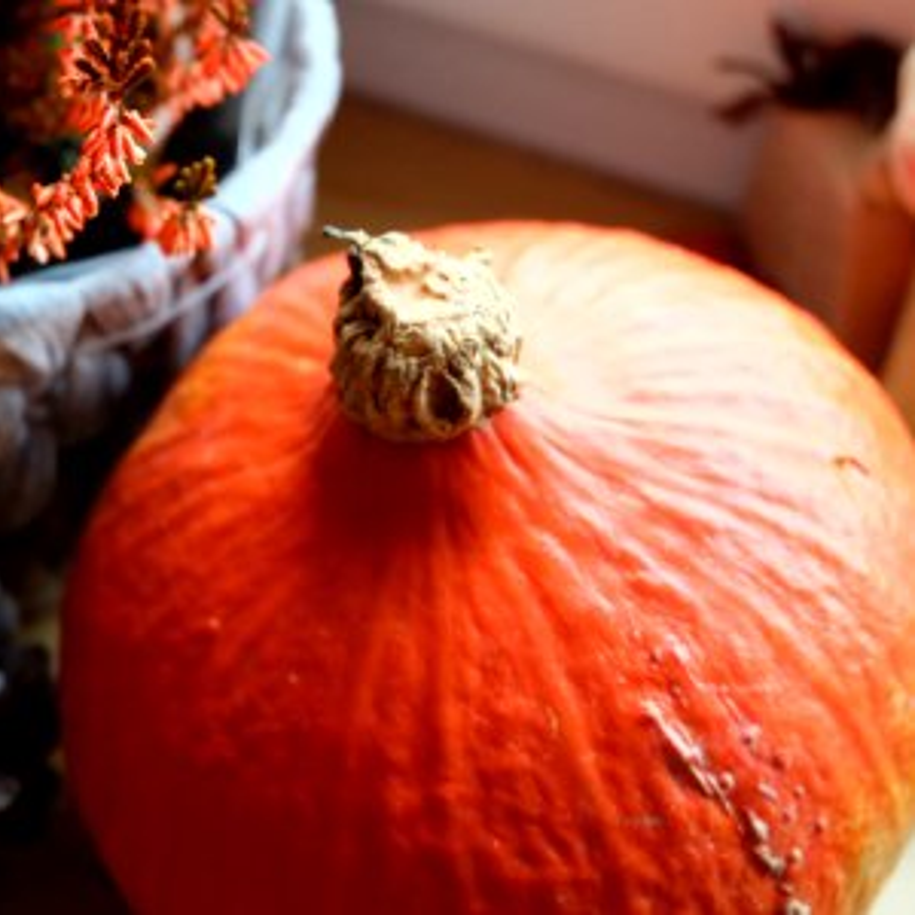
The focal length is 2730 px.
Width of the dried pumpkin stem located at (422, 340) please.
~0.029 m
